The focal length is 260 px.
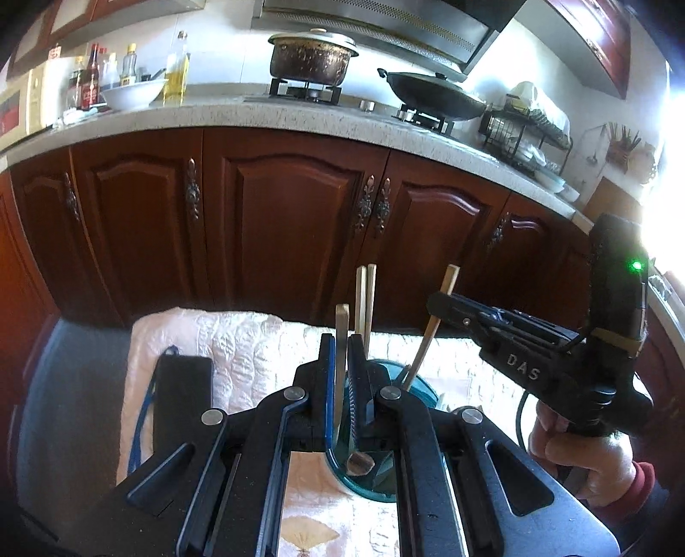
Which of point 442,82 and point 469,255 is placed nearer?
point 442,82

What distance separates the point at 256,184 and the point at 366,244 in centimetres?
31.4

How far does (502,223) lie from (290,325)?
0.706m

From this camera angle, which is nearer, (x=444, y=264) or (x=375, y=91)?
(x=444, y=264)

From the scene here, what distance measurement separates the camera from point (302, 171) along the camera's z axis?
1.722 ft

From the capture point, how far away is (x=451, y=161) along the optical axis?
1.726 feet

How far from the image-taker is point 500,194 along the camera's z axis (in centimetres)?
61.7

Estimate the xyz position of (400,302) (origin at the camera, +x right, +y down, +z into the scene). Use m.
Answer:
(0.199, 0.072, 0.849)

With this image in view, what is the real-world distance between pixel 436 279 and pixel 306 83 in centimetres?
70.5

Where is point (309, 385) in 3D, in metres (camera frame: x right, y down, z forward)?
(-0.010, 0.036, 0.085)

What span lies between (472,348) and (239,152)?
1.844 ft

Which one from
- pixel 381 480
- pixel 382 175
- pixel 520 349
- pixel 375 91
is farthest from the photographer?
pixel 375 91

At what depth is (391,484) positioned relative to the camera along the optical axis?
0.166 metres

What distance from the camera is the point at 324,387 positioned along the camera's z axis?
0.082 metres

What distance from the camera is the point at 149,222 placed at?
524 millimetres

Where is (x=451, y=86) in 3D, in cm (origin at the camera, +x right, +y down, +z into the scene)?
(31.8, -55.1, 55.3)

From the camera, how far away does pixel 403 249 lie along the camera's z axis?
70.8cm

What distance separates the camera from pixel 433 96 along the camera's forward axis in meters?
0.590

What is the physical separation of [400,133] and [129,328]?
1076mm

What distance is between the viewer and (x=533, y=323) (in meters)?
0.160

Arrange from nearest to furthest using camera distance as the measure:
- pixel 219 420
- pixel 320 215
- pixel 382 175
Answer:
pixel 219 420
pixel 382 175
pixel 320 215

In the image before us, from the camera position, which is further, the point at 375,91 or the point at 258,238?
the point at 375,91

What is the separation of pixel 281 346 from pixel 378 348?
0.412ft
